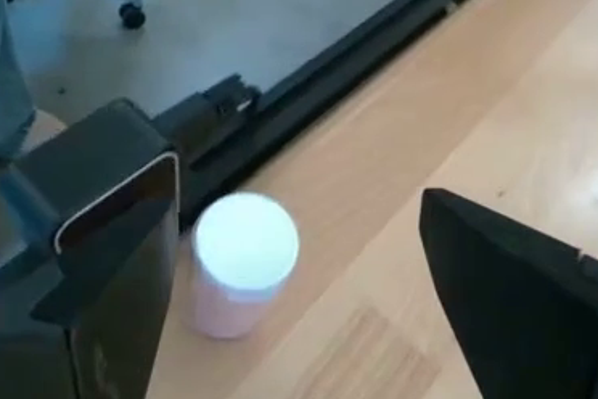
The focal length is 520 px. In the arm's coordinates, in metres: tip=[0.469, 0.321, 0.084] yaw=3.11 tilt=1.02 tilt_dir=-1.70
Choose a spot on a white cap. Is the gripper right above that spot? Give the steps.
White cap: pixel (246, 232)
Spot straight below the gripper: (283, 260)
Offset right in the picture: about -0.009 m
Offset up in the picture: about 0.007 m
Picture right, in the arm's axes = (cos(yaw), sin(yaw)) = (cos(3.11), sin(3.11)) = (-1.000, 0.032)
Picture up, in the arm's axes = (-sin(yaw), cos(yaw)) = (-0.032, -1.000)
Move = offset right * picture right + offset up * picture up = -0.009 * (-1.000, 0.032) + 0.007 * (-0.032, -1.000) = (0.009, -0.007) m
Target = tip + move = (0.469, 0.321) + (0.009, -0.007) = (0.478, 0.314) m
Length of the move = sqrt(0.009^2 + (-0.007)^2) = 0.011 m
Lined up (within 0.02 m)? 0.011 < 0.02, so yes
